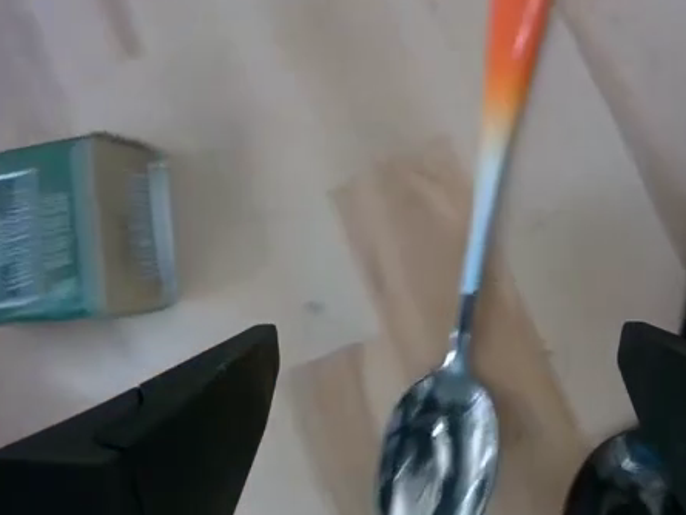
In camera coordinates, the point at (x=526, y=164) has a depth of 14.0 centimeters.
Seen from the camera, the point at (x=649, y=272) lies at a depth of 12.8 centimeters.
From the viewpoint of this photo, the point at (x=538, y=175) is 13.9 centimeters away.
